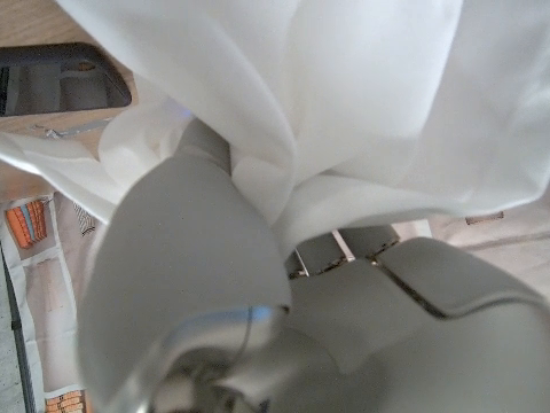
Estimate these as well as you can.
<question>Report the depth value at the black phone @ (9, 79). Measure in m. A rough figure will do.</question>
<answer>0.20</answer>
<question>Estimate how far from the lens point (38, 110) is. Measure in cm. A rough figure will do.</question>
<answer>24</answer>
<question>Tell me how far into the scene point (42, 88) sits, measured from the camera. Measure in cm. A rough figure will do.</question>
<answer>21</answer>
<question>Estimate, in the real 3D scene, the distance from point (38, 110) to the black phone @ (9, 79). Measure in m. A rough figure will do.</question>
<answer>0.05</answer>
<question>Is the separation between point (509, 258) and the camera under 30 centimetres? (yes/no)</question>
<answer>No</answer>
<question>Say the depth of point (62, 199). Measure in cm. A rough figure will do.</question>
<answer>66</answer>
